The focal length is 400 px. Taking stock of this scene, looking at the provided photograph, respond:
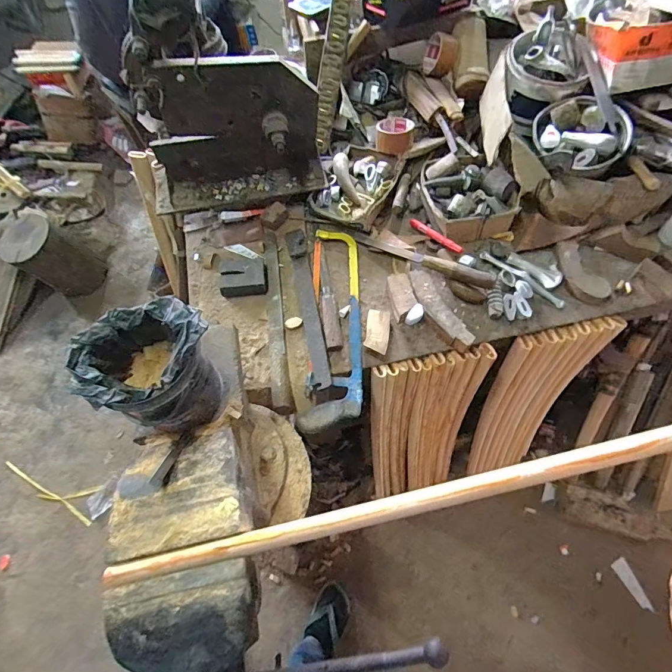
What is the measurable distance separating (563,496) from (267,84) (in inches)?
54.78

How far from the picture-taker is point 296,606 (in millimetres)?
1183

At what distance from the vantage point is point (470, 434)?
116.1 cm

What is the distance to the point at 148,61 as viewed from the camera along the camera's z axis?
64.8cm

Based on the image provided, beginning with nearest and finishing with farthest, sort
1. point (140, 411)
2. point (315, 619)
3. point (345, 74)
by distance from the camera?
point (140, 411)
point (345, 74)
point (315, 619)

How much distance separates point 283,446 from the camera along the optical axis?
25.33 inches

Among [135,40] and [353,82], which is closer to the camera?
[135,40]

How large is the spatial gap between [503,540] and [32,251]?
196.9 centimetres

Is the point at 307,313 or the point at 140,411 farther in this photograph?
the point at 307,313

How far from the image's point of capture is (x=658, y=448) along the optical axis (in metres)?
0.38

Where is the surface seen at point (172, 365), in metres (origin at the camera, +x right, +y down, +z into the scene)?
(-0.179, 0.033, 0.433)

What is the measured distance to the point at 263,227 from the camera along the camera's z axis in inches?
34.94

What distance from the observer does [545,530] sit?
1260 mm

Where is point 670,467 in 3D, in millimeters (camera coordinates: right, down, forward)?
(1005, 395, 1197)

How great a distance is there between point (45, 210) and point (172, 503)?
184.0 centimetres

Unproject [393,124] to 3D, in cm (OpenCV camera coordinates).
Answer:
(13.9, -51.1, 95.4)

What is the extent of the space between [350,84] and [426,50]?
0.670 ft

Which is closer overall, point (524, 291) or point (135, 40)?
point (135, 40)

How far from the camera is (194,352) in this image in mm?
441

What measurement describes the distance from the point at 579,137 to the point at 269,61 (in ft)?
1.98

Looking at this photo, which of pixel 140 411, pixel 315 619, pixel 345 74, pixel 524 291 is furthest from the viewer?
pixel 315 619

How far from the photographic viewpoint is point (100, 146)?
2.18 m

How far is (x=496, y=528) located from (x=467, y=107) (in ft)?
4.03
